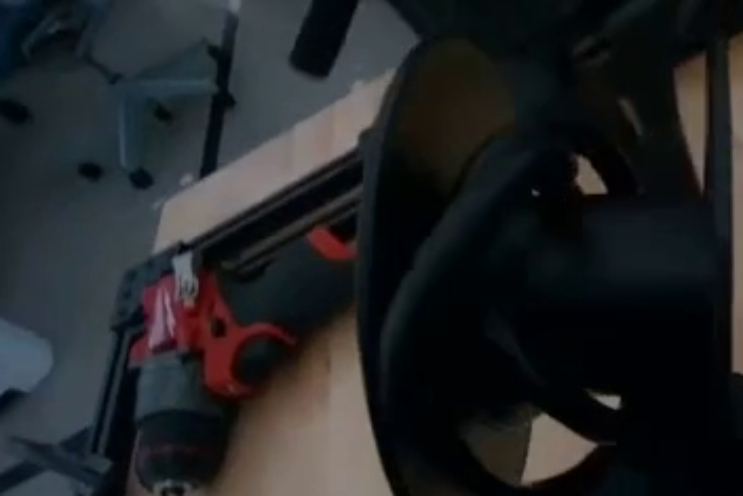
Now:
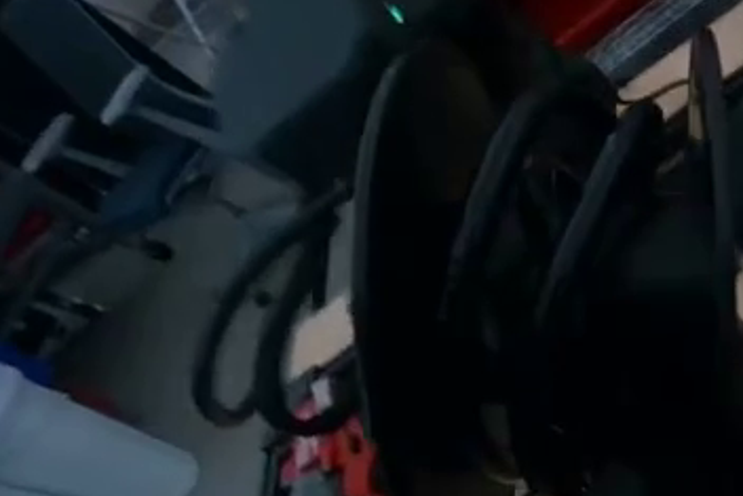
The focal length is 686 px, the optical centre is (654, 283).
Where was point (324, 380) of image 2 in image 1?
[187, 257]
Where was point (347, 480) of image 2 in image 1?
[207, 365]
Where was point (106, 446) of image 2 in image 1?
out of view
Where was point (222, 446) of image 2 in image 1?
[84, 333]
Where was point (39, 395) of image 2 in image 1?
out of view
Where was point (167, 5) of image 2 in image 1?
out of view
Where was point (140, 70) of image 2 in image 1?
out of view
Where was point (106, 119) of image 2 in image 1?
out of view
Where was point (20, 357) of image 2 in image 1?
out of view
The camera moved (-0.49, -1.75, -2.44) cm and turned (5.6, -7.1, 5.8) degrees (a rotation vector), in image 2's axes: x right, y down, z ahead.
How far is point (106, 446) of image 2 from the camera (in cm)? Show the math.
In image 1: out of view, so can't triangulate
Depth ≈ 202.4 cm
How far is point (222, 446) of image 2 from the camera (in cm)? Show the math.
In image 1: (84, 333)
Lens distortion: too large to triangulate
Depth ≈ 224.0 cm
